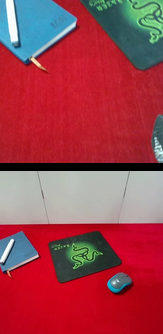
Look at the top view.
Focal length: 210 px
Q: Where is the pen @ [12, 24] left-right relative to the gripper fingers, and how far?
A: Left by 3.9 inches.
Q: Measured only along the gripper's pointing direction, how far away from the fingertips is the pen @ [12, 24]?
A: 13.3 inches.
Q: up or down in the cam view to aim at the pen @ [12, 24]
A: Up.
